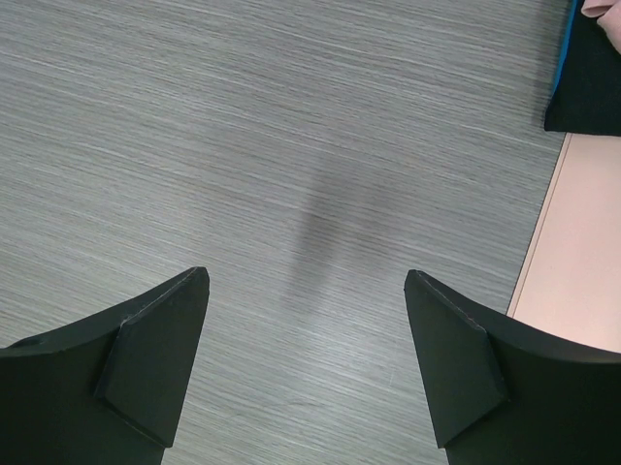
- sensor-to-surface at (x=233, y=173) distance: 28.1 cm
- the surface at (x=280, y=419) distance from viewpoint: 28.6 cm
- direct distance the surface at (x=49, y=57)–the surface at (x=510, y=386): 37.0 cm
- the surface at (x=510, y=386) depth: 7.2 cm
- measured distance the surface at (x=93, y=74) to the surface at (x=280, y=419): 30.2 cm
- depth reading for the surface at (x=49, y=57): 29.5 cm
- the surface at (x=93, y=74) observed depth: 29.1 cm
